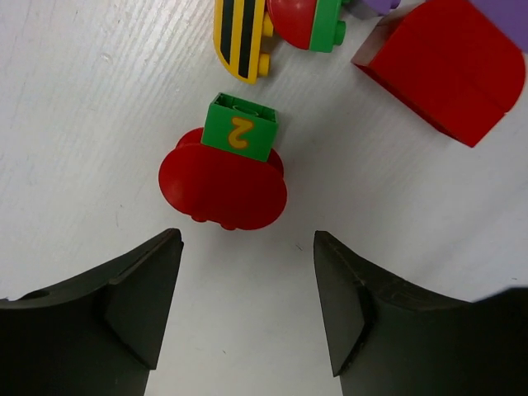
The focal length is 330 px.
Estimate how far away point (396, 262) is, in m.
0.214
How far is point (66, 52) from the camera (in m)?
0.160
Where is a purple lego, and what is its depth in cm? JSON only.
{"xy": [506, 18], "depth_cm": 12.4}
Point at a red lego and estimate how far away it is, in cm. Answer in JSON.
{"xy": [437, 54], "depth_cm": 13.0}
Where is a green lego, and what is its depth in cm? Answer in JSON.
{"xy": [241, 127], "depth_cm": 14.4}
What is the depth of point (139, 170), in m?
0.187
